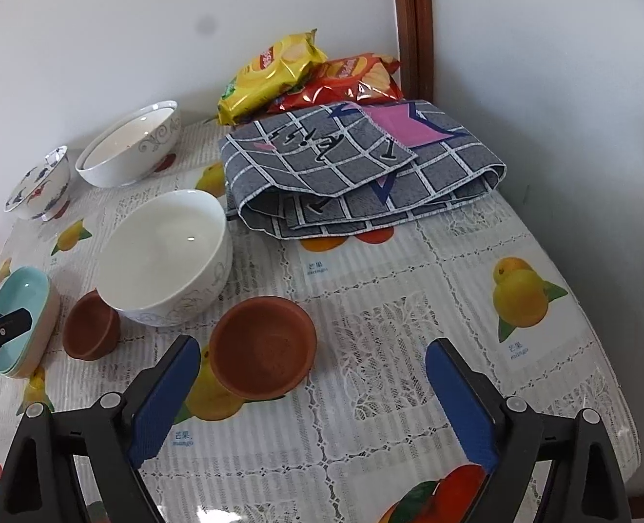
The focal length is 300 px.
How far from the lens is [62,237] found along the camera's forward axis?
0.326m

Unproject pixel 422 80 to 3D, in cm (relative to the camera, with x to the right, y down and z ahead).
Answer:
(20.4, -36.1, 49.8)

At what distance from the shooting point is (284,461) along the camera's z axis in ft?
0.523

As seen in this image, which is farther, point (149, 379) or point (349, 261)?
point (349, 261)

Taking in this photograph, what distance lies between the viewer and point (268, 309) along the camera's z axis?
7.85 inches

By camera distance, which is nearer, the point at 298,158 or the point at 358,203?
the point at 358,203

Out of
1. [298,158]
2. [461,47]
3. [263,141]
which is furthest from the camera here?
[461,47]

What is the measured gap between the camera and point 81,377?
0.203 m

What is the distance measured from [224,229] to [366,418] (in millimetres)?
160

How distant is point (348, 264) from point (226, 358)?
121mm

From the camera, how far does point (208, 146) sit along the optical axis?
1.343 ft

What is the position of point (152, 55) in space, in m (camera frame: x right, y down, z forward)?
(-0.299, -0.367, 0.379)

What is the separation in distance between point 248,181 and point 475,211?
209mm

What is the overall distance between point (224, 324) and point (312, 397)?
0.076 meters

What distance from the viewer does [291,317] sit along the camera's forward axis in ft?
0.636

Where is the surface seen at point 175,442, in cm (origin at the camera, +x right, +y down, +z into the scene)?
(-10.4, 13.0, 16.8)

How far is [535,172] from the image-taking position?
0.336 meters

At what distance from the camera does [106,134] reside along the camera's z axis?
16.06 inches

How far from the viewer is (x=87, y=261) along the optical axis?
0.972 ft

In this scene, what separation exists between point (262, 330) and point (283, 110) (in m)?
0.344

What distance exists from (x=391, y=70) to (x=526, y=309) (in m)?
0.367

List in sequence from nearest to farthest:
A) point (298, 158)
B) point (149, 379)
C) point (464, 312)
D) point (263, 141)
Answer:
point (149, 379)
point (464, 312)
point (298, 158)
point (263, 141)

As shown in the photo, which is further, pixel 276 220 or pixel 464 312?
pixel 276 220
